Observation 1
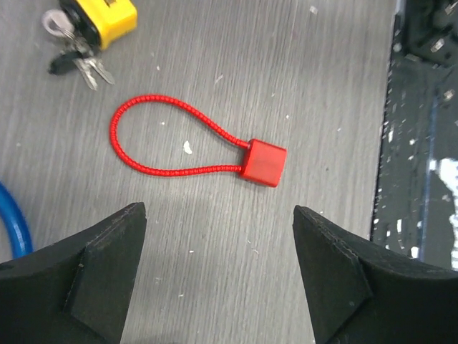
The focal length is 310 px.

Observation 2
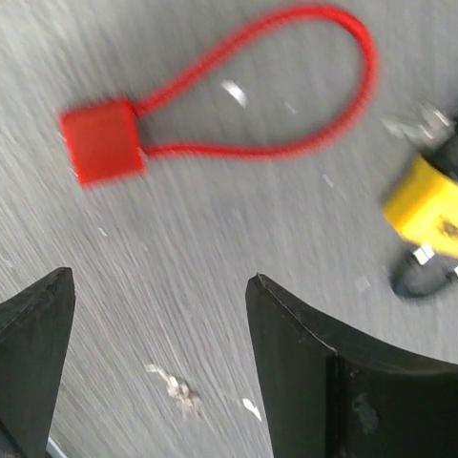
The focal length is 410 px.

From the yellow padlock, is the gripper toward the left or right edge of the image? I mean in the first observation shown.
right
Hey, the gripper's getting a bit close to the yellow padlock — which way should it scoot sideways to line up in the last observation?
right
